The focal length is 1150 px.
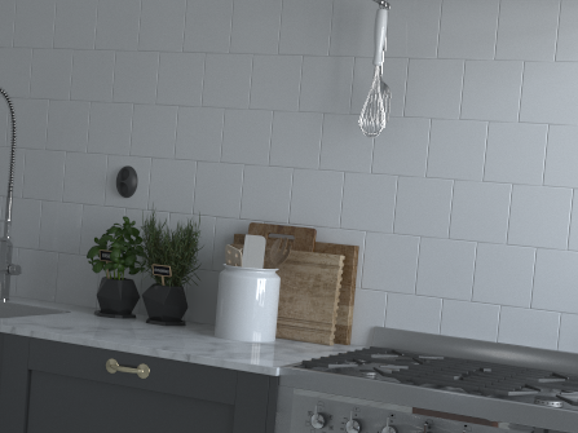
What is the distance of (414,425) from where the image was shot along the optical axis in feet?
8.52

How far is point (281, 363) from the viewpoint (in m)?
2.81

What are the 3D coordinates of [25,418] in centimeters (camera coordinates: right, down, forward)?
(-71, 54, 308)

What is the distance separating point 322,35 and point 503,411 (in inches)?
53.6

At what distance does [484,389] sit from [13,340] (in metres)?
1.29

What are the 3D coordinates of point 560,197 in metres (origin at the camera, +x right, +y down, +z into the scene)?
(0.73, -0.05, 3.07)

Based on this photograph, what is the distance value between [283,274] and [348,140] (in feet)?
1.42

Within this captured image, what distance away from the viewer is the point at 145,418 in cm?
292

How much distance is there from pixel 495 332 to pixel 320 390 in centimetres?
67

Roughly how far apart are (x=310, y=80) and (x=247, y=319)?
745 millimetres

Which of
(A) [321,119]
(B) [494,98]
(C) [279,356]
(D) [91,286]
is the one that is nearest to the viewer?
(C) [279,356]

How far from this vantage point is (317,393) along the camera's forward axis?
2.71 meters

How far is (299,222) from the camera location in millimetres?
3412

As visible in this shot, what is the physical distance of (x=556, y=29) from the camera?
122 inches

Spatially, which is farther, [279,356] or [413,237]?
[413,237]

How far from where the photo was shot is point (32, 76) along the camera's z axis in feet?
12.7

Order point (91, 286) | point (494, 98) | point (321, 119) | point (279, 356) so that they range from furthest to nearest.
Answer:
point (91, 286), point (321, 119), point (494, 98), point (279, 356)

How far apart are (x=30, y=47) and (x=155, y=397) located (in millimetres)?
1501

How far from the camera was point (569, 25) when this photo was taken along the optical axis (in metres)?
3.07

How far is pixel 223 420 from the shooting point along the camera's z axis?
9.24ft

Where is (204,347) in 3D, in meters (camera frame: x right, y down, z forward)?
(-0.22, 0.34, 3.01)

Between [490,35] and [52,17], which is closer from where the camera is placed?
[490,35]

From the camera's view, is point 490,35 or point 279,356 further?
point 490,35
